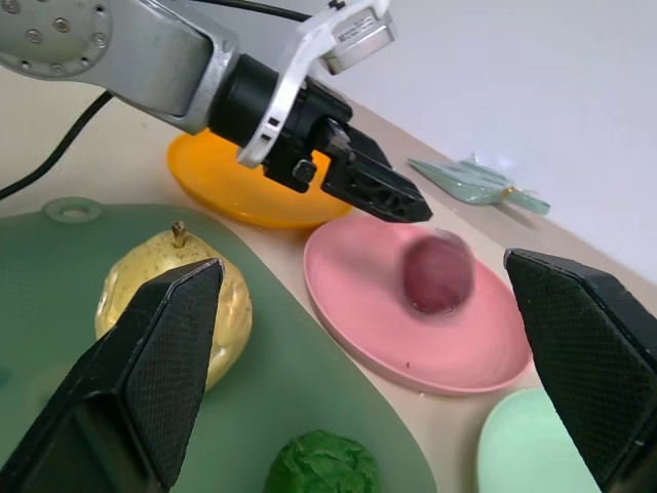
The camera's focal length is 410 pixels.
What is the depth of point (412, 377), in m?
0.253
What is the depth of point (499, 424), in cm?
23.9
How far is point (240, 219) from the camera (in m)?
0.355
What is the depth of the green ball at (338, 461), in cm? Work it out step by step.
True size ≈ 4.1 cm
Edges: (273, 461), (376, 461)
Size in the image = 376 - 273 = 103 px
Depth = focal length * true size / size in the image = 410 * 4.1 / 103 = 16.3 cm
